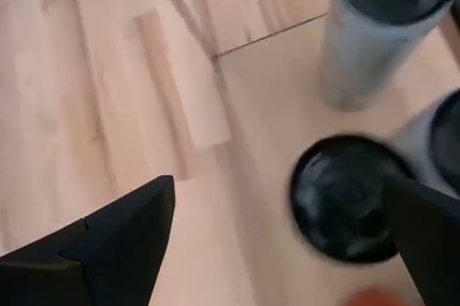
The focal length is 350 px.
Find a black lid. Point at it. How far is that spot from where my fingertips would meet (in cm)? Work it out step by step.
Where the fingertips would meet: pixel (285, 187), depth ≈ 10.9 cm
Black lid: pixel (344, 166), depth ≈ 14.3 cm
Forward = object depth - fingertip depth = 14.3 - 10.9 = 3.4 cm
Right of the fingertips ≈ 2.7 cm
Down from the fingertips ≈ -0.3 cm
Total distance = √(forward² + right² + down²) = √(3.4² + 2.7² + (-0.3)²) = 4.4 cm
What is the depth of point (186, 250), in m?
0.345
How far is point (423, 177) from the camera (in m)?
0.148
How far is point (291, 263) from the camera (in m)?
0.328
